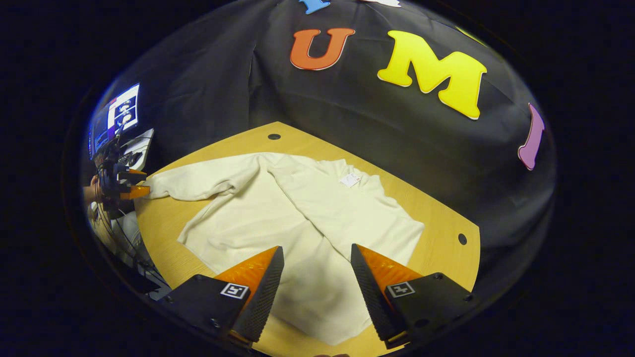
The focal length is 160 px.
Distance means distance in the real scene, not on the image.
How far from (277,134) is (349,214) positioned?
495mm

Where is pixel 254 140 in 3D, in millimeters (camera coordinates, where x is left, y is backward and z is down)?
(251, -577, -191)

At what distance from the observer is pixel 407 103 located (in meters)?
0.387

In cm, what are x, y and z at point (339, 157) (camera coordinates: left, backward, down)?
(-7.7, -57.4, -10.5)

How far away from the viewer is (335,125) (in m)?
0.596

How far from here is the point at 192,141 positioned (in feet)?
2.383

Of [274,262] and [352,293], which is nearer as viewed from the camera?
[274,262]

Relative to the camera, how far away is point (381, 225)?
1.114 feet

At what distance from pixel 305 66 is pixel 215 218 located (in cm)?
70.4

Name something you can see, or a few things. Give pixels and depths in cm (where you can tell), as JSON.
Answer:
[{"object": "wooden table", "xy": [436, 218], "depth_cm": 40.1}, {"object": "cream long-sleeved garment", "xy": [248, 218], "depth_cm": 30.6}, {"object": "lit monitor", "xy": [115, 121]}]

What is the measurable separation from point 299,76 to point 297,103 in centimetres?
15.0

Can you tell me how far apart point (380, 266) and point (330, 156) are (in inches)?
19.85

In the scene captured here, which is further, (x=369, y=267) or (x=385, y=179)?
(x=385, y=179)

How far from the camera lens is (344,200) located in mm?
388

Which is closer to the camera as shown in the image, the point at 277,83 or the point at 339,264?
the point at 339,264

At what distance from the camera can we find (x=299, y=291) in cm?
20.6

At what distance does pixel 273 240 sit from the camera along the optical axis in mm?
273

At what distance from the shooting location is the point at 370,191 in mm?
436
